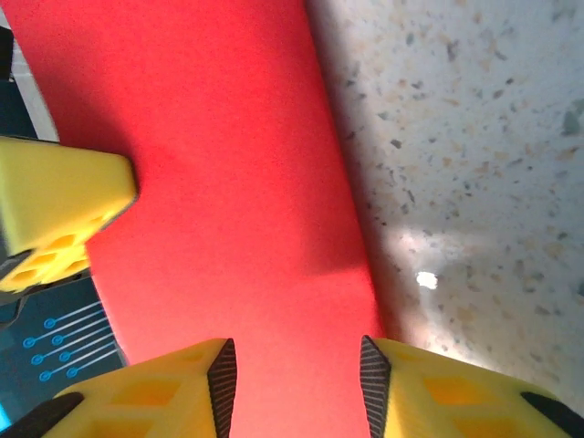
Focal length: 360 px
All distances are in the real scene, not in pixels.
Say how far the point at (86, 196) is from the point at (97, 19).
5.4 centimetres

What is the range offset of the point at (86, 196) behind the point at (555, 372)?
3.2 centimetres

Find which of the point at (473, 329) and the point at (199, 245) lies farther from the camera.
The point at (199, 245)

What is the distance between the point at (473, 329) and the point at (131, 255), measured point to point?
10.7 centimetres

